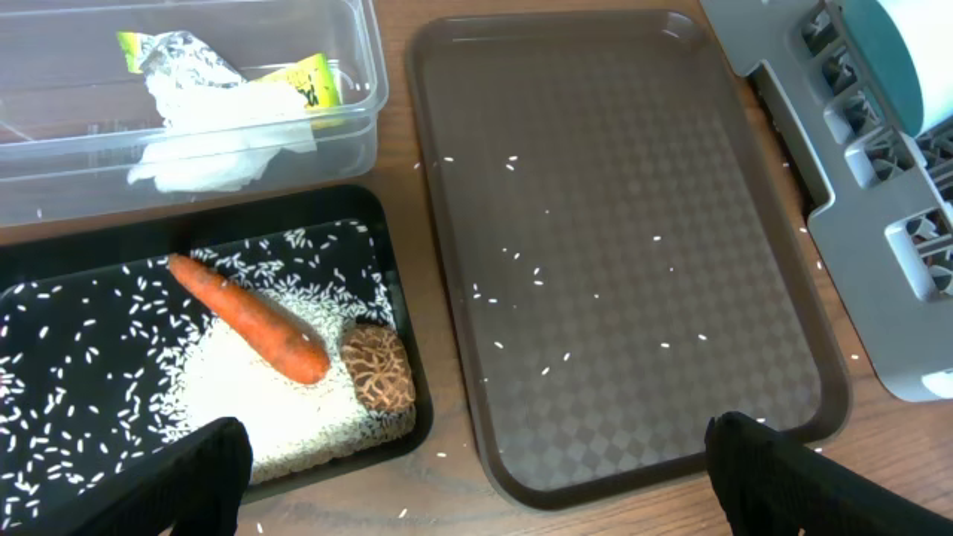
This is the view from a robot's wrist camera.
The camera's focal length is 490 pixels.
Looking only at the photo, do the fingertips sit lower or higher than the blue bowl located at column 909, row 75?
Lower.
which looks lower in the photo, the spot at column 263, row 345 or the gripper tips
The gripper tips.
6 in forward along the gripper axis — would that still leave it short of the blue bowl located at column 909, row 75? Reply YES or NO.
YES.
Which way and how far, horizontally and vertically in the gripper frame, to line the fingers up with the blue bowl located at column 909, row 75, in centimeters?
28.4 cm to the right / 4.8 cm up.
